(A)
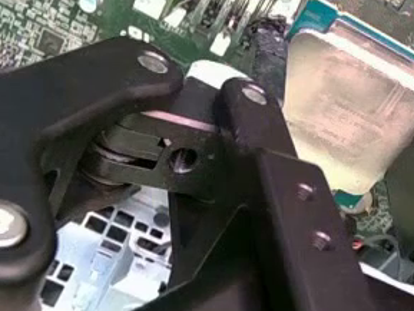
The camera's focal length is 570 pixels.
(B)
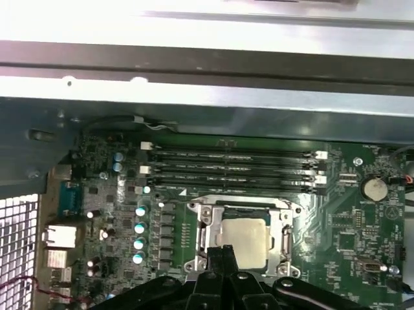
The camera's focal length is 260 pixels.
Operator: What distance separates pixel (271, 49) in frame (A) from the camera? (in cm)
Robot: Its depth is about 13.2 cm.
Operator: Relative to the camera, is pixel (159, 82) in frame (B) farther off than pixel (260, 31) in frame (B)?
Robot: No.
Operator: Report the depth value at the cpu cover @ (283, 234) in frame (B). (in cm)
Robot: That's 22.2 cm.
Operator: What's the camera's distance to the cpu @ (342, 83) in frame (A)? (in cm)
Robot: Estimated at 14.0 cm.
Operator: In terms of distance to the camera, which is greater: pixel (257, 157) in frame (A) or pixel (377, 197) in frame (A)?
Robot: Pixel (377, 197) in frame (A) lies farther out.
